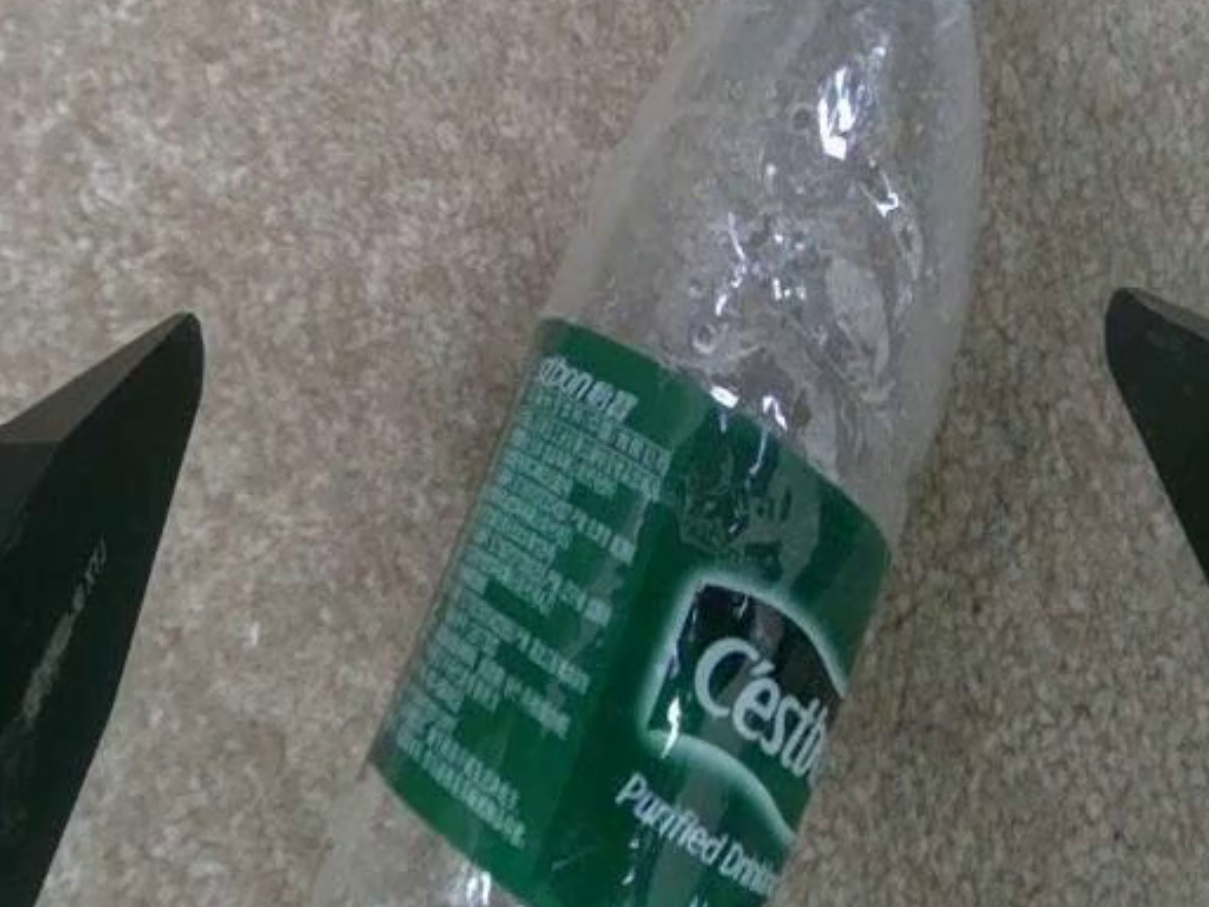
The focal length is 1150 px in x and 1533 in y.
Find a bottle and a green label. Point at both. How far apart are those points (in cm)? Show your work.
Bottle: pixel (571, 823), depth ≈ 13.3 cm
Green label: pixel (625, 682), depth ≈ 13.5 cm
Offset across the image ≈ 1.4 cm
Depth offset = 13.5 - 13.3 = 0.2 cm
Straight-line distance = sqrt(offset across the image^2 + depth offset^2) = sqrt(1.4^2 + 0.2^2) = 1.4 cm
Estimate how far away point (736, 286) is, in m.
0.150
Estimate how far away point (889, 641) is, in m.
0.196
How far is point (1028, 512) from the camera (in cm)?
19.6
